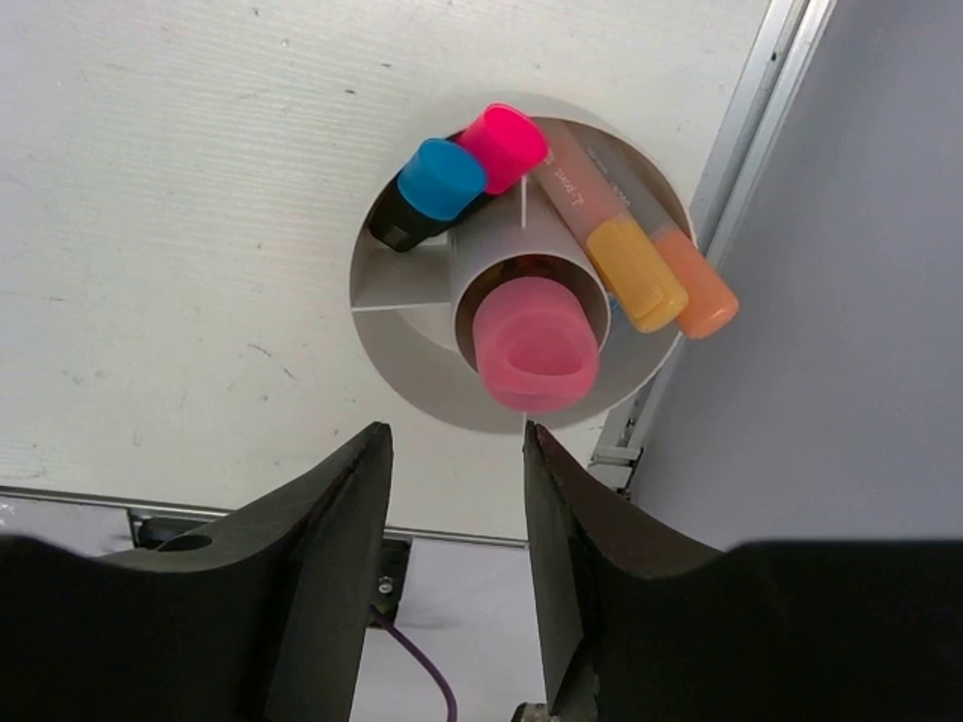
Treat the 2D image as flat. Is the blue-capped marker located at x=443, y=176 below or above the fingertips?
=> Above.
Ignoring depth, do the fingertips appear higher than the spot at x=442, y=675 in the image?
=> Yes.
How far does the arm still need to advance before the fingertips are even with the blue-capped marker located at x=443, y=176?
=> About 3.8 inches.
